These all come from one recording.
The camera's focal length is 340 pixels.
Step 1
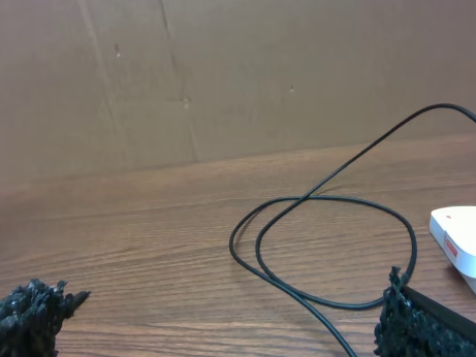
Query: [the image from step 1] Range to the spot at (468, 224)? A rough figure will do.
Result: The camera depth at the spot at (468, 224) is 30 cm.
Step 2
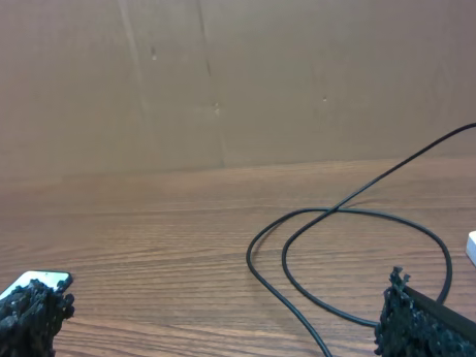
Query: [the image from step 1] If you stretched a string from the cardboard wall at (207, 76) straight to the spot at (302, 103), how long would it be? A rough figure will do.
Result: The distance separating the cardboard wall at (207, 76) and the spot at (302, 103) is roughly 17 cm.
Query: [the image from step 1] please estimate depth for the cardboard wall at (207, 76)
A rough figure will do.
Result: The cardboard wall at (207, 76) has a depth from the camera of 59 cm.
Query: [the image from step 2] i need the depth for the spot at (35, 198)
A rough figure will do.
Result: Measured from the camera, the spot at (35, 198) is 66 cm away.
